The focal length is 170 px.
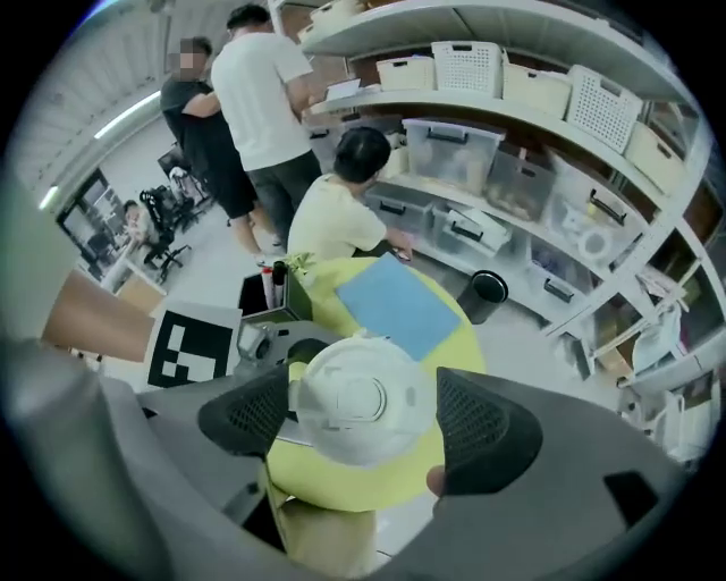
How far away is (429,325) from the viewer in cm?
30.0

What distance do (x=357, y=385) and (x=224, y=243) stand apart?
8.495 feet

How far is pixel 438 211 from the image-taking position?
84.5 cm

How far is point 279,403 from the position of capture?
0.072 metres

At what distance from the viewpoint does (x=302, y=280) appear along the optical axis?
355 mm

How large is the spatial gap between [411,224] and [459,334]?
2.939 ft

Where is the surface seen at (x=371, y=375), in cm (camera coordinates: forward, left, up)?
(10.0, -0.6, -5.4)

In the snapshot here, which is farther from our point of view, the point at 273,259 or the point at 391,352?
the point at 273,259

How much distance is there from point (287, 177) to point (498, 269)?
49.67 inches

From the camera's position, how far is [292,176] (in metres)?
0.708

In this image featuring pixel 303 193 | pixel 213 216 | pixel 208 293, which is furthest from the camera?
pixel 213 216

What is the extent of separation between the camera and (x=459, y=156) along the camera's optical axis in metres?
0.563

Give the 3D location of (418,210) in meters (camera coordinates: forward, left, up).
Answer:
(0.907, -0.320, 0.442)

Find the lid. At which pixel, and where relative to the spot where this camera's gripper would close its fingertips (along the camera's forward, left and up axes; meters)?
(357, 396), offset (-0.013, -0.005, -0.012)

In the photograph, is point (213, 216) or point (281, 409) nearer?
point (281, 409)

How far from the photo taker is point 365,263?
1.373 feet

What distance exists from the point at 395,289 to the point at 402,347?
0.382 ft

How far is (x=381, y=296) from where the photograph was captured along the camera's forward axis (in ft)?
1.134
